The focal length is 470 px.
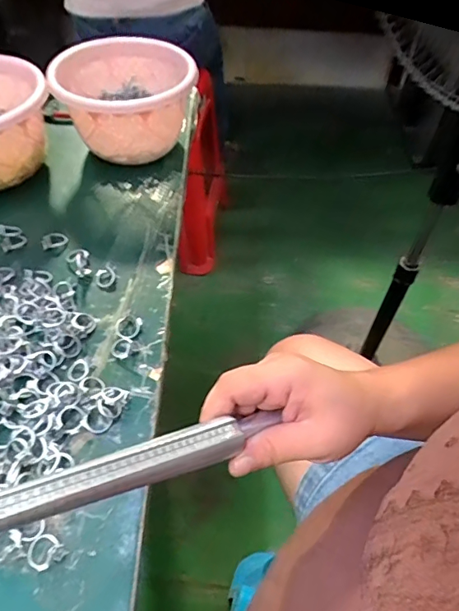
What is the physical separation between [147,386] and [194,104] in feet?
1.270

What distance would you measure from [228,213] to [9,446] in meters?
1.447

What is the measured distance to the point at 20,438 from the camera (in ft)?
1.035

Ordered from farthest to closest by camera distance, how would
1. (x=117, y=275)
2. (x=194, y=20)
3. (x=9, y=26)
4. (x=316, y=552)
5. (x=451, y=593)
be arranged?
(x=9, y=26) → (x=194, y=20) → (x=117, y=275) → (x=316, y=552) → (x=451, y=593)

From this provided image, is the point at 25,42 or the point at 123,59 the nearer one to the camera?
the point at 123,59

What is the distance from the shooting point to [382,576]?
0.209 metres

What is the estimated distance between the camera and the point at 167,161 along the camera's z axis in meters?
0.523

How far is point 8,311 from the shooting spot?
37.9cm

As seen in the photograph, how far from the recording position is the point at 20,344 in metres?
0.358

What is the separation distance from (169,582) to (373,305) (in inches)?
33.47

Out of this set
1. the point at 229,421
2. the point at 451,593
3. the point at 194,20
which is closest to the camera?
the point at 451,593

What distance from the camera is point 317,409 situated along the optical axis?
0.274 meters

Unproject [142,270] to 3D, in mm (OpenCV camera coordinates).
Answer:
(-78, -31, 420)

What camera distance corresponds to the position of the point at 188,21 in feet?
3.326

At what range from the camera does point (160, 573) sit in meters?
0.900

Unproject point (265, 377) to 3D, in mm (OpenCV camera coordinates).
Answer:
(21, 42, 273)

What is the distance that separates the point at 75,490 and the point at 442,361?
26.6cm

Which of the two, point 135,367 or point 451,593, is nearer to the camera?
point 451,593

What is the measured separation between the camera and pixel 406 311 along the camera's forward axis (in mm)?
1319

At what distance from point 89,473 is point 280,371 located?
11.9 cm

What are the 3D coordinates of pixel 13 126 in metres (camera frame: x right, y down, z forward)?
(-0.200, -0.166, 0.431)

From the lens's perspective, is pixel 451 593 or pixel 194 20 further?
pixel 194 20
